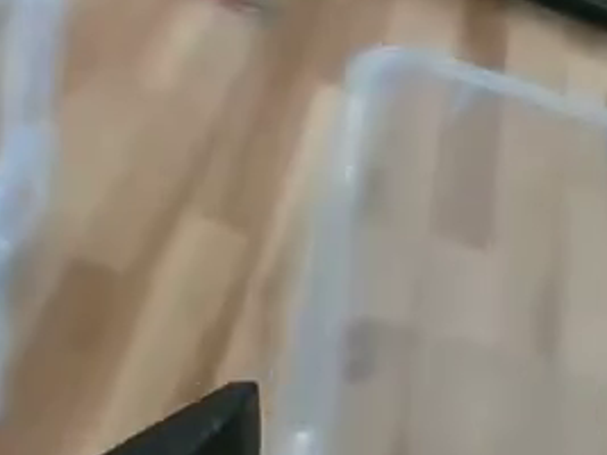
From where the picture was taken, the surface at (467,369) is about 39 centimeters away.
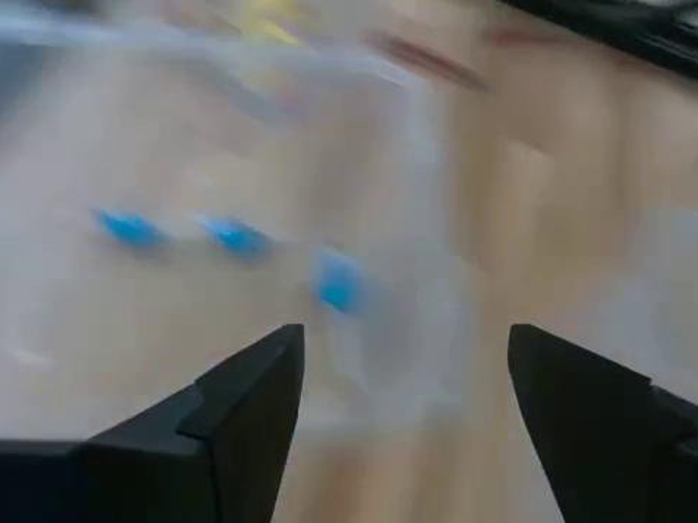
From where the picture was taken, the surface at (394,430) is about 31 centimeters away.
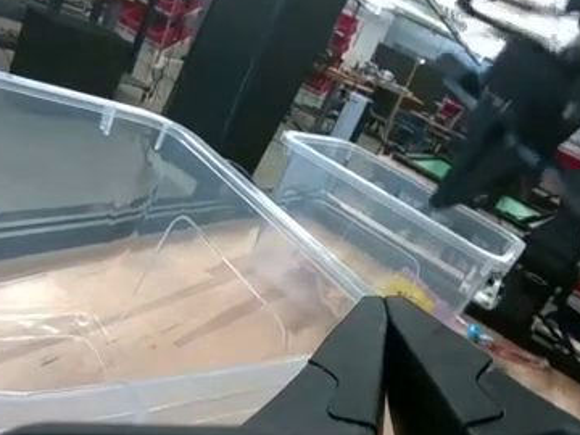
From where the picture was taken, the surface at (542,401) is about 6 centimeters away.
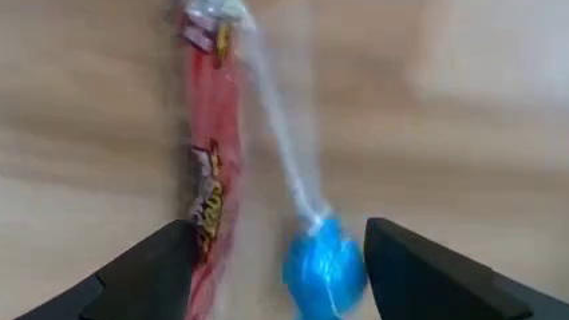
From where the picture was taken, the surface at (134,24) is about 9 centimeters away.
